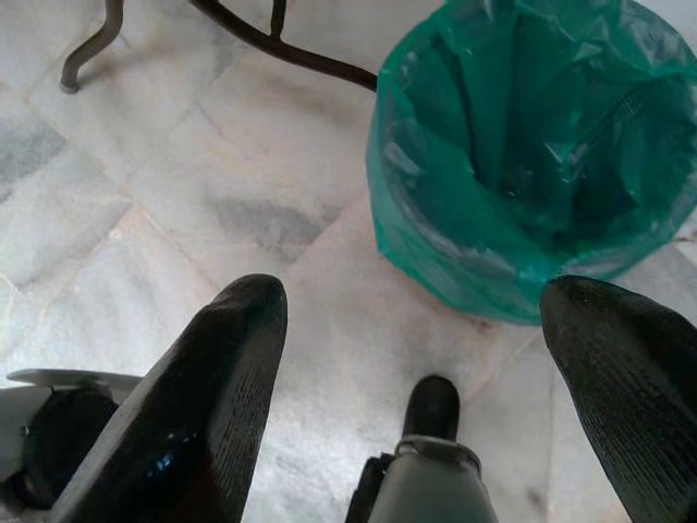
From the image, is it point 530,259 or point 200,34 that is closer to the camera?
point 530,259

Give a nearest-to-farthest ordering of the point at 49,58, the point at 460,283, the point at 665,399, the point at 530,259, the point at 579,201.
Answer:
the point at 665,399 → the point at 530,259 → the point at 460,283 → the point at 579,201 → the point at 49,58

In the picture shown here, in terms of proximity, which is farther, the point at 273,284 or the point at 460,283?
the point at 460,283

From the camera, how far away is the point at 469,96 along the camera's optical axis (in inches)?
17.17

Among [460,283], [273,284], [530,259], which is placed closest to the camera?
[273,284]

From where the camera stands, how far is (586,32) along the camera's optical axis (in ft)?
1.316

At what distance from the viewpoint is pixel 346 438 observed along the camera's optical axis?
2.069 feet

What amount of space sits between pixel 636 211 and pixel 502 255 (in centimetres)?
12.9

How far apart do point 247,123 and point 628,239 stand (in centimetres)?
57.9

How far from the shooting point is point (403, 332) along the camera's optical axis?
25.22 inches

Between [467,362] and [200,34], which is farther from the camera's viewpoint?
[200,34]

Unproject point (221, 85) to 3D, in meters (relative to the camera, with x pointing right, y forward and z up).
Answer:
(-0.217, 0.747, 0.295)

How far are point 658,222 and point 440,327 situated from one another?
12.83 inches

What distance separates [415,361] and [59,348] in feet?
1.902

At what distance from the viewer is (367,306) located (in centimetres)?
65.4

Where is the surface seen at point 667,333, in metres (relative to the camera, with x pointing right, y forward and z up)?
(0.048, 0.067, -0.011)

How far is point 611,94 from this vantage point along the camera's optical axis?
0.436 m

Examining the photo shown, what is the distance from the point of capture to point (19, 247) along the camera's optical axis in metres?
0.766

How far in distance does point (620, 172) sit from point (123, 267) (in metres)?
0.713

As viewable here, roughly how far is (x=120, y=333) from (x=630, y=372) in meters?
0.769

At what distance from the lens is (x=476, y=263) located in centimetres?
38.3

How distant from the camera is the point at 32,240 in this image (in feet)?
2.506

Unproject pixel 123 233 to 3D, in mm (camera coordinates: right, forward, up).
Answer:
(-378, 736, 42)
